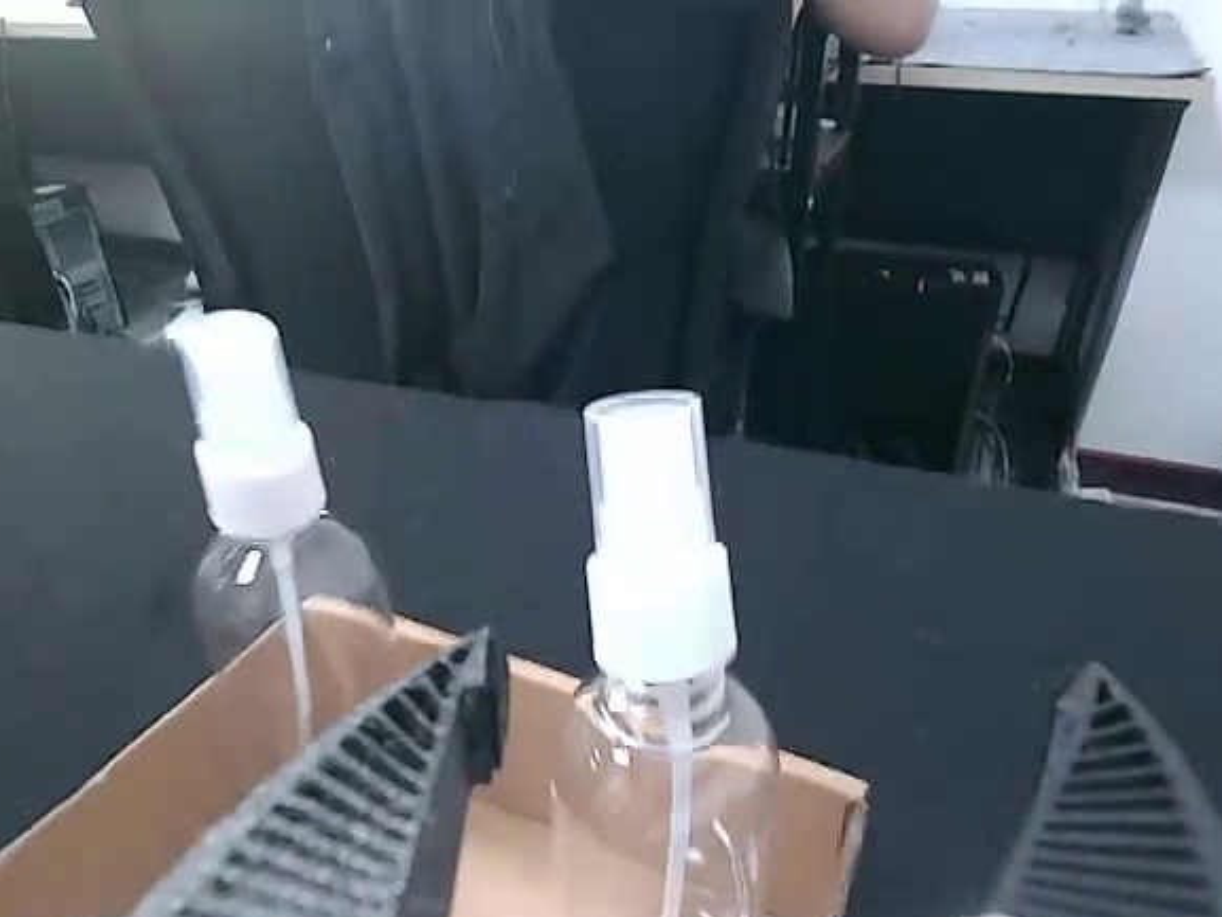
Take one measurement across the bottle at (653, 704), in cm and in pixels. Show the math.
True size ~ 3.3 cm
Edges: (574, 704), (757, 704)
Apparent size = 757 - 574 = 183 px
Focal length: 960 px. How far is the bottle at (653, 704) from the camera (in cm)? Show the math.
Depth = focal length * true size / apparent size = 960 * 3.3 / 183 = 17.3 cm
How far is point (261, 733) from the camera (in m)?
0.225
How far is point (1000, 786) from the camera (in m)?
0.281
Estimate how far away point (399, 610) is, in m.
0.378
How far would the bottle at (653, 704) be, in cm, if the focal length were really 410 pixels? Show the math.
Depth = focal length * true size / apparent size = 410 * 3.3 / 183 = 7.4 cm
